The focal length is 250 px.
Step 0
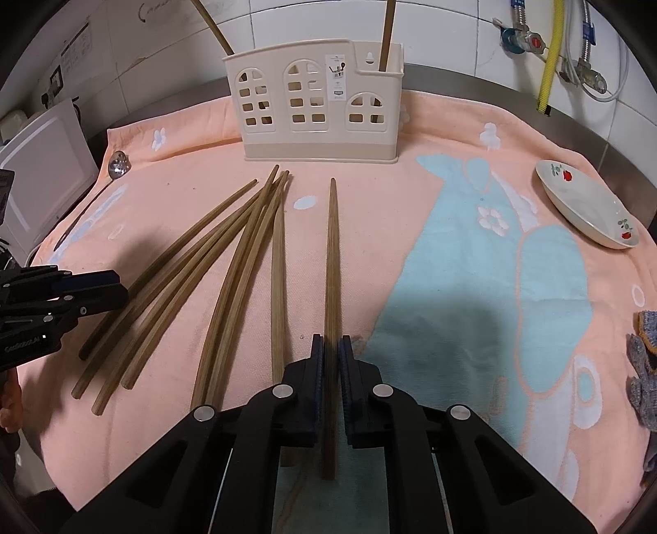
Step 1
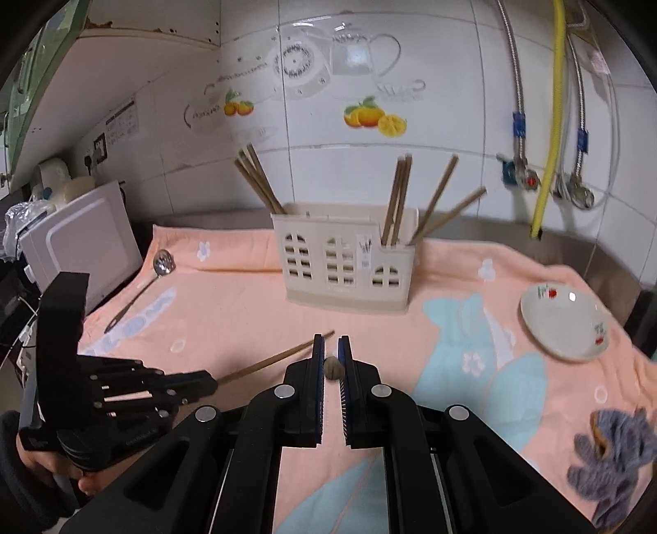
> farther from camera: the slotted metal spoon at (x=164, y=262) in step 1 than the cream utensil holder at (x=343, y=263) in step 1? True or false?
True.
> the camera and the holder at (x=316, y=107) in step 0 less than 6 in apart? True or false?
False.
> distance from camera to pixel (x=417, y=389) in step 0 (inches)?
4.3 in.
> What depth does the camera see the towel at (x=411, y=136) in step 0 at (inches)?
11.9 in.
